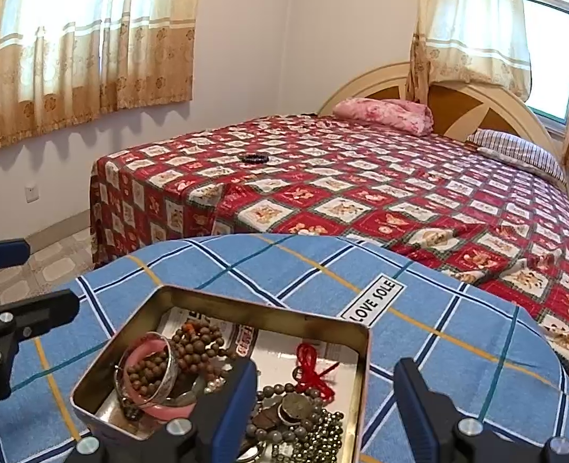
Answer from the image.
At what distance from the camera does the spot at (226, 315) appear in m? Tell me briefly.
I'd estimate 0.29m.
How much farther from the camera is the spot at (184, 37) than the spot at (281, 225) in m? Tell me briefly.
It's 1.30m deeper.
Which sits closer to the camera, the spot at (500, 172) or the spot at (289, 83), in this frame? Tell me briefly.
The nearer one is the spot at (500, 172).
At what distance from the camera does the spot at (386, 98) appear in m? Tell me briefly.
Close to 2.19m.
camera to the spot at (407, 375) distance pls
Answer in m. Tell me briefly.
0.09m.
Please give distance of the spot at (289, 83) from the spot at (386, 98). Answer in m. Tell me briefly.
I get 0.91m.
